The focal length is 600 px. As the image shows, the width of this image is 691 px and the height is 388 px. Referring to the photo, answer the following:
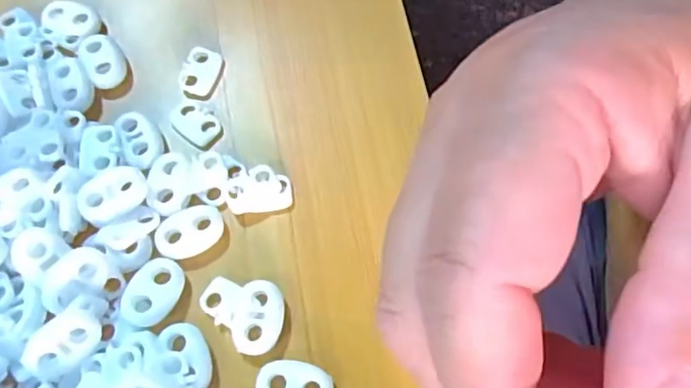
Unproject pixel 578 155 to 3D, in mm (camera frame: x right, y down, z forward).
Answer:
(37, -6, 94)

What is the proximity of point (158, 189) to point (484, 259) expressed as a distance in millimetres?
137

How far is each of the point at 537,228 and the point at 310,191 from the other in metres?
0.119

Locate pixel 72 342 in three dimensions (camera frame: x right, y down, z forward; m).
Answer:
(-0.079, 0.043, 0.172)

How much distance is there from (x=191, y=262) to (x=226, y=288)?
0.61 inches

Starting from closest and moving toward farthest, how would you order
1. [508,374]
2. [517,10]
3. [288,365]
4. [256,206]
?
[508,374]
[288,365]
[256,206]
[517,10]

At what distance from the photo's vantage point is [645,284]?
0.324ft

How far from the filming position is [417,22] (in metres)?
0.886

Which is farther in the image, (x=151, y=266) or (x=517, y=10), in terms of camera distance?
(x=517, y=10)

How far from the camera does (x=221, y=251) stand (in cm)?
19.5

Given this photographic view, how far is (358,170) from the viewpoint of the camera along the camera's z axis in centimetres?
20.5

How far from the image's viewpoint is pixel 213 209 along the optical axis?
0.197m

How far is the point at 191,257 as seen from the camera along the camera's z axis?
7.57 inches

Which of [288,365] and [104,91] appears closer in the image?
[288,365]

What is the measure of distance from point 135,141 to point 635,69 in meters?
0.160

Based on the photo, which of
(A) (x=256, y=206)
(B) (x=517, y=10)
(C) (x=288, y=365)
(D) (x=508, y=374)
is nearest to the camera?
(D) (x=508, y=374)

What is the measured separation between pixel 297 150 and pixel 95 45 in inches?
3.34

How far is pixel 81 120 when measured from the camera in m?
0.205

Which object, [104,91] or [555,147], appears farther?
[104,91]

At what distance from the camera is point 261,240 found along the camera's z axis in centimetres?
19.6

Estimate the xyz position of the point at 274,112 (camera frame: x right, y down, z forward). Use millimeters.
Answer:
(-26, -29, 215)

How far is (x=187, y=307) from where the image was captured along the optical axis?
0.189 m

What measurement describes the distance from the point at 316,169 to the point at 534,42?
11.4cm
